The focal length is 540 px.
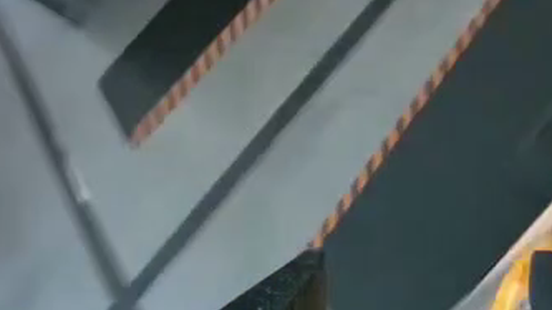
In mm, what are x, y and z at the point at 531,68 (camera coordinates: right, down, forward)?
(139, -48, 276)

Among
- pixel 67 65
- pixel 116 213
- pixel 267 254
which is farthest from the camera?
pixel 67 65

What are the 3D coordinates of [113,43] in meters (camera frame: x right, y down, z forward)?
(-0.646, -0.452, 2.384)

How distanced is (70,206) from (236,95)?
78.2 centimetres

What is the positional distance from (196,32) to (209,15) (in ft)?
0.253

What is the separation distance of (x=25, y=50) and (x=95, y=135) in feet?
3.203

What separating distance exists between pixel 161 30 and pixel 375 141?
1186mm

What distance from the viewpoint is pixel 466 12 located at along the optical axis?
1334 mm

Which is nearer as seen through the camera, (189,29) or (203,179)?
(203,179)

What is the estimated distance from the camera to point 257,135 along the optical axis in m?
1.630

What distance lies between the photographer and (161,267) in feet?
5.452

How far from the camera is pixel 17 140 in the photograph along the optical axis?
2.554 m

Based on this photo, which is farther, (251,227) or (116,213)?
(116,213)

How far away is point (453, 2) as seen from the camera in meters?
1.374

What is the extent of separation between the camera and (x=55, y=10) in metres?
2.862

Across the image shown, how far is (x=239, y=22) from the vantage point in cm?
192.4

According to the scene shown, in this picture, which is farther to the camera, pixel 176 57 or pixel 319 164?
pixel 176 57

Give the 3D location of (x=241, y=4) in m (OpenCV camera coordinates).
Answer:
(-0.111, -0.526, 1.957)

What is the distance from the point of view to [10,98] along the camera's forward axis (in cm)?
276.2

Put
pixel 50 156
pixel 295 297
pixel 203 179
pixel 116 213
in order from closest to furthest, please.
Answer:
pixel 295 297
pixel 203 179
pixel 116 213
pixel 50 156

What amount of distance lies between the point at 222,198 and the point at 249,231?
16.4cm

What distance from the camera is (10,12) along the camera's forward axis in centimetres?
320.6

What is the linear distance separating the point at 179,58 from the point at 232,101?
15.77 inches
